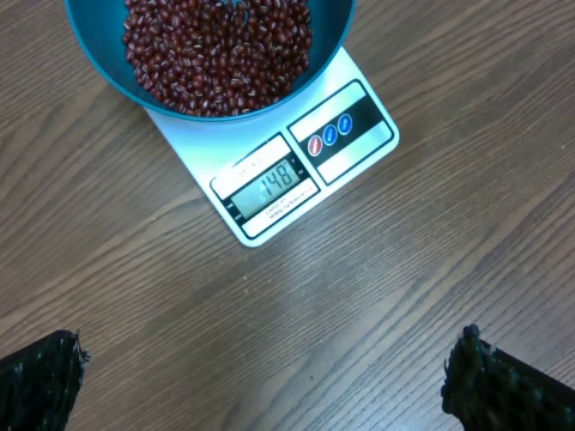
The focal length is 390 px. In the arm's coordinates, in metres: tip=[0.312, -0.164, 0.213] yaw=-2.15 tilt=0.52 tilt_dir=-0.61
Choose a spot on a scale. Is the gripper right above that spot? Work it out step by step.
Scale: pixel (352, 120)
Where the gripper would land: (264, 275)
Offset right in the image ≈ 0.067 m
Offset up in the image ≈ 0.123 m
Image right, in the arm's axes = (cos(yaw), sin(yaw)) = (cos(-2.15), sin(-2.15)) = (-0.547, -0.837)
Image up, in the arm's axes = (-sin(yaw), cos(yaw)) = (0.837, -0.547)
Move = offset right × image right + offset up × image up = 0.067 × (-0.547, -0.837) + 0.123 × (0.837, -0.547) = (0.066, -0.123) m
New position = tip + move = (0.312, -0.164) + (0.066, -0.123) = (0.378, -0.287) m
Distance to move = √(0.066² + (-0.123)²) = 0.140 m
Lined up (within 0.02 m)? 0.140 ≥ 0.02, so no
